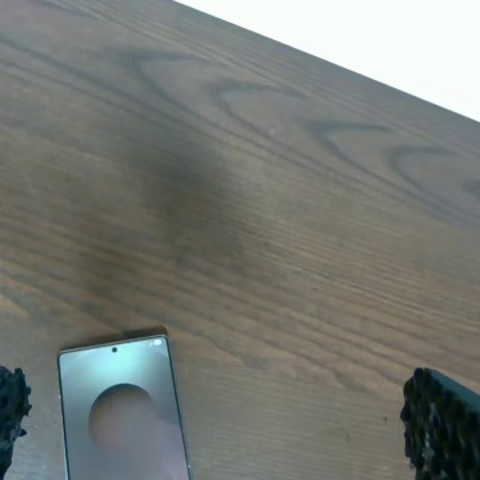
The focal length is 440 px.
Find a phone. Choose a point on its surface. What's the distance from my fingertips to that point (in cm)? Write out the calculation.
Where the fingertips would meet: at (212, 393), depth ≈ 9.5 cm
Phone: at (126, 444), depth ≈ 28.2 cm
Forward = object depth − fingertip depth = 28.2 − 9.5 = 18.7 cm
Right of the fingertips ≈ -5.8 cm
Down from the fingertips ≈ 10.0 cm
Distance = √(forward² + right² + down²) = √(18.7² + (-5.8)² + 10.0²) = 22.0 cm
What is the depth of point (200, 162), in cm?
38.9
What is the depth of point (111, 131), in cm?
37.3
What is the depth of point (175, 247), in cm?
35.2
